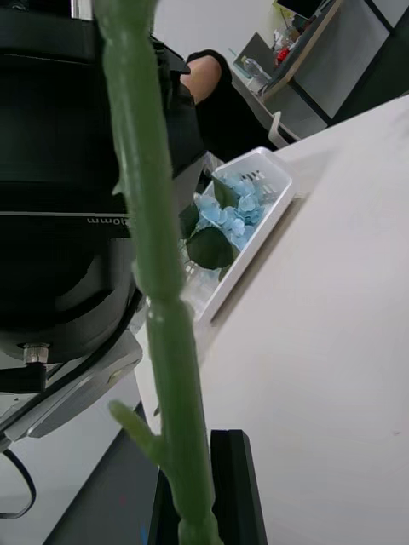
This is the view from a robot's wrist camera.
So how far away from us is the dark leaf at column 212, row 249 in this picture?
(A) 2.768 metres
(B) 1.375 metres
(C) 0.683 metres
(C) 0.683 metres
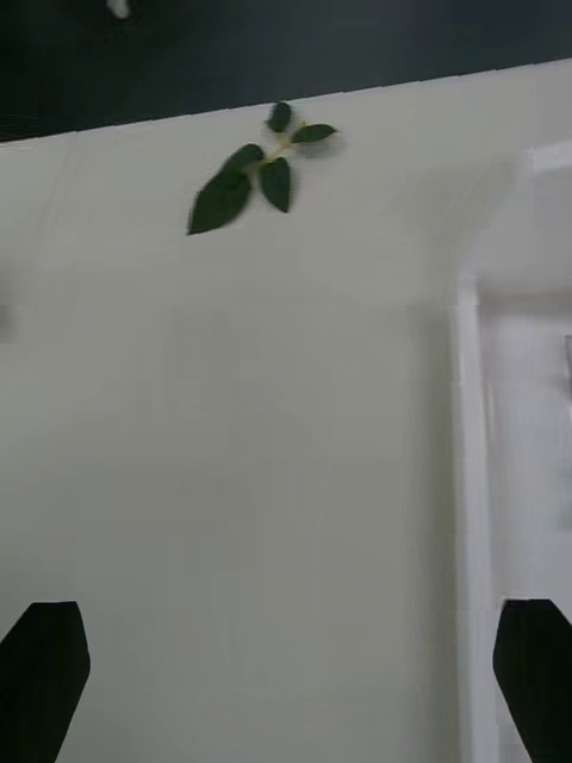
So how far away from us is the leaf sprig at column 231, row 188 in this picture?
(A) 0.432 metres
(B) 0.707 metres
(A) 0.432 metres
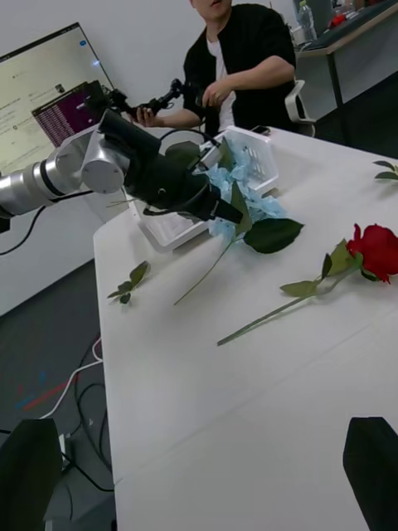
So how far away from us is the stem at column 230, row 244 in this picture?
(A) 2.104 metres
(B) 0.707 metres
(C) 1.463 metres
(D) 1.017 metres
(B) 0.707 metres
